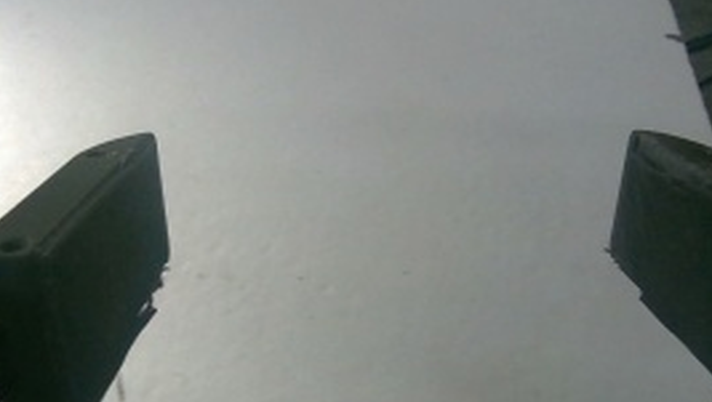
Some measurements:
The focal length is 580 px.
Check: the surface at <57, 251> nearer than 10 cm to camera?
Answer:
Yes
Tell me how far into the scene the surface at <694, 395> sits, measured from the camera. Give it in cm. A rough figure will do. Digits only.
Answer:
14
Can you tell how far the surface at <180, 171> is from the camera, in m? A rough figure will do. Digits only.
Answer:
0.18
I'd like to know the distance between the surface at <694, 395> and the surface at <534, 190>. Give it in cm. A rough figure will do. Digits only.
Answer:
6
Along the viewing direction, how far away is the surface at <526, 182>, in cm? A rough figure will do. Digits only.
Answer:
17
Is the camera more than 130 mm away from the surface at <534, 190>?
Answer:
Yes
